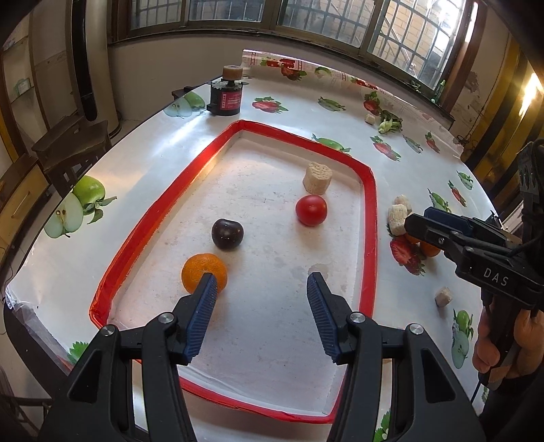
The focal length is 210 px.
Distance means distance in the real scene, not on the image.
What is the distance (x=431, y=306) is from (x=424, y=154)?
476 millimetres

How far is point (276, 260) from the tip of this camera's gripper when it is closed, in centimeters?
6.1

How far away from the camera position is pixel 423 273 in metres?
0.209

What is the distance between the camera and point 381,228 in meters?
0.240

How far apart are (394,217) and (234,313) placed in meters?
0.222

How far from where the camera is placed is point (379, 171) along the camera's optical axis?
12.47 inches

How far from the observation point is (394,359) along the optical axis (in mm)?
61

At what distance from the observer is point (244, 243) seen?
0.195m

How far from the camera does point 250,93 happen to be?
422 mm

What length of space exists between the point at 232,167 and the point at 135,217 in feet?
0.427

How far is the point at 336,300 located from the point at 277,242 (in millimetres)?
115

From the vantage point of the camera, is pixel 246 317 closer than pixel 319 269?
Yes

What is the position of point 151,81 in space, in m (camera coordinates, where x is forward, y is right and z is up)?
(1.236, -0.886, 1.149)

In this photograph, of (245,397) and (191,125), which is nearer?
(245,397)

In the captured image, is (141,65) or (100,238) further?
(141,65)

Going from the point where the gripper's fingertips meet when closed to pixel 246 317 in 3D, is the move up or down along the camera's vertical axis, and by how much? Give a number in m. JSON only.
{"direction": "down", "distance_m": 0.041}

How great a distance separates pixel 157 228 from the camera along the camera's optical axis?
18.3 cm

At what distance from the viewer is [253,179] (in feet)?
0.805

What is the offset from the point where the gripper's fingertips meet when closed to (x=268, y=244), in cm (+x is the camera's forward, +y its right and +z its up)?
(6.8, 0.7, 1.4)

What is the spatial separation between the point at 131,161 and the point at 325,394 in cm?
33.1

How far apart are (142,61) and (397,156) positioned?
1829 millimetres

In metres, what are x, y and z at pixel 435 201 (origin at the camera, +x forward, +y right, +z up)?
(0.312, 0.352, 0.044)

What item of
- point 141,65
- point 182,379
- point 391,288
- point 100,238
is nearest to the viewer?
point 182,379

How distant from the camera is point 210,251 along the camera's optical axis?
0.605 feet

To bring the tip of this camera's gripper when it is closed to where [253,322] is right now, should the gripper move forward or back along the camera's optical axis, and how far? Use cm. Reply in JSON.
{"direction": "forward", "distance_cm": 2.4}

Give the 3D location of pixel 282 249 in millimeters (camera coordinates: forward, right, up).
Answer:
(198, 20, -25)

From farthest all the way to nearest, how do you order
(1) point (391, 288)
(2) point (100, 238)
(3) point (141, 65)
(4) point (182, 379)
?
(3) point (141, 65), (1) point (391, 288), (2) point (100, 238), (4) point (182, 379)
